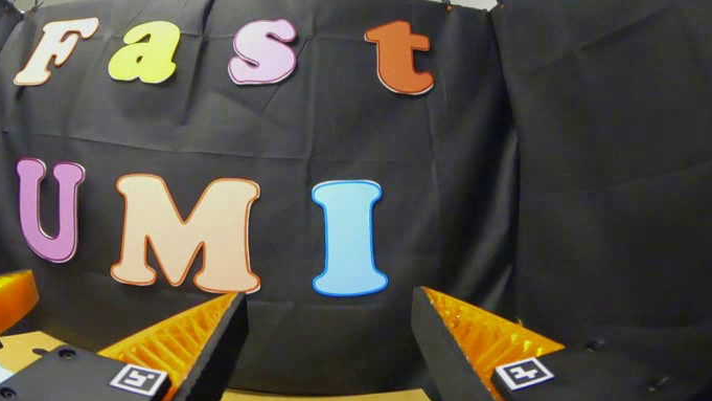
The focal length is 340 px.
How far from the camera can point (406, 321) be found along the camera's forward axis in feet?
2.563

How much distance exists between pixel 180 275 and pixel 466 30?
3.821 feet

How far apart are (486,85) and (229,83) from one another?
2.439ft

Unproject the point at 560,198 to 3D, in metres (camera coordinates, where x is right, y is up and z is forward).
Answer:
(0.517, -0.018, 0.733)

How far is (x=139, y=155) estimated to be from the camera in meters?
0.693

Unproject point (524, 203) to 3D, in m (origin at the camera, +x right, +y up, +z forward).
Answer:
(0.466, -0.028, 0.848)

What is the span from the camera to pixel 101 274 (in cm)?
63.2

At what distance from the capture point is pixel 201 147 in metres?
0.743

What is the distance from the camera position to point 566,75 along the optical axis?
0.697 m

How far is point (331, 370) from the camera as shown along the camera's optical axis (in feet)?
2.416

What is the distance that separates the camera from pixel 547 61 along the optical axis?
74.8 cm

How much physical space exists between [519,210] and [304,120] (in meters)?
0.648

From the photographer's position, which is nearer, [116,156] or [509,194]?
[116,156]

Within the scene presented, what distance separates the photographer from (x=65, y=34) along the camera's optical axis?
0.662 meters

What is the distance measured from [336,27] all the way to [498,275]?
3.035 ft

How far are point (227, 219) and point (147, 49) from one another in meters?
0.612

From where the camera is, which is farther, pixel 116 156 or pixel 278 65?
pixel 278 65

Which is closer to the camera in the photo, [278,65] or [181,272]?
[181,272]

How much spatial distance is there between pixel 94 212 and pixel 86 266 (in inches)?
6.47

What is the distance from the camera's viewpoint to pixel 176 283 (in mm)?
683

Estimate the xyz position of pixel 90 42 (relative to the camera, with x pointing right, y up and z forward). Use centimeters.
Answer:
(-84.3, 52.2, 68.8)
